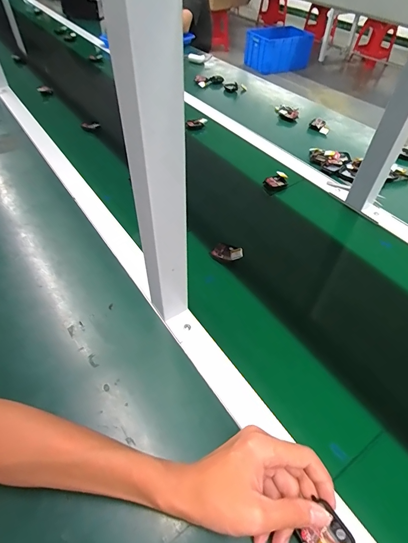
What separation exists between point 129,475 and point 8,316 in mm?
290

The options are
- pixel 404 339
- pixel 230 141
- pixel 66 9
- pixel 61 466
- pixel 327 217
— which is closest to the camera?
pixel 61 466

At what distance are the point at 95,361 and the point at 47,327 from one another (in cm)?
8.8

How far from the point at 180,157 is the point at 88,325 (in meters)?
0.27

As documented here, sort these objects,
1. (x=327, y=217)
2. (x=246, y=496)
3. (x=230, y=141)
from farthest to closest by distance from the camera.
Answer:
(x=230, y=141), (x=327, y=217), (x=246, y=496)

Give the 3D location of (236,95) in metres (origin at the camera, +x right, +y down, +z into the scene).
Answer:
(0.101, -0.543, 0.992)

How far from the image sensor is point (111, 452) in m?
0.30

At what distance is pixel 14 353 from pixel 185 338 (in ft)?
0.71

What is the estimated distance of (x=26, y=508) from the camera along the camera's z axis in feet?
0.99

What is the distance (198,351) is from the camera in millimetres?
426

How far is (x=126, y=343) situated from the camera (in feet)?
1.39

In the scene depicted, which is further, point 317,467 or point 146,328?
point 146,328

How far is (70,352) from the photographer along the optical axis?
1.355 ft

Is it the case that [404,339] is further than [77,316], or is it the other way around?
[404,339]

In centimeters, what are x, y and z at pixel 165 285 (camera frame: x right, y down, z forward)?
(-4.7, 1.7, 39.6)

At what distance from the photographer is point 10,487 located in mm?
303

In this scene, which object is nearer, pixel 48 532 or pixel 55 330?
pixel 48 532

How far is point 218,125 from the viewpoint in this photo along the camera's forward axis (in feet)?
2.66

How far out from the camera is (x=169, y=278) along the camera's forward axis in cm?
39.1

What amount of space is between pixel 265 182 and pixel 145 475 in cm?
56.6

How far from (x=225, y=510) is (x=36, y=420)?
19.4cm

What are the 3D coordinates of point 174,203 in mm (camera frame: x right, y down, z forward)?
(-30, -68, 320)

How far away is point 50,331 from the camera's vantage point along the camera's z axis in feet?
1.41
